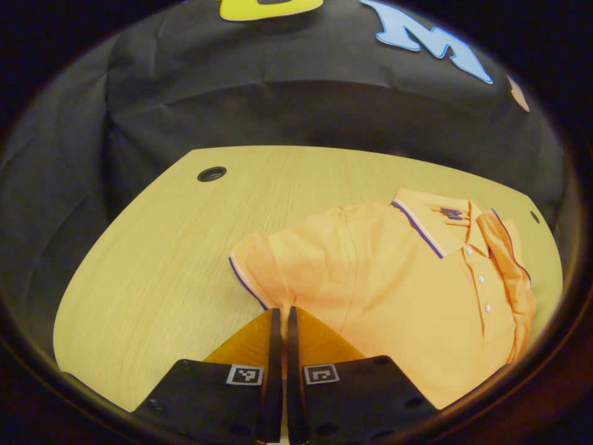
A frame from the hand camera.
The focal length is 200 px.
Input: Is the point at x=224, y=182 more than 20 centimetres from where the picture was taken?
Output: Yes.
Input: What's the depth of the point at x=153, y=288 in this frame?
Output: Estimated at 16.7 centimetres.
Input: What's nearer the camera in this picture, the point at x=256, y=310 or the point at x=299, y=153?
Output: It looks like the point at x=256, y=310 is nearer.
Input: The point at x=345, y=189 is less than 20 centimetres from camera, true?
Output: No.
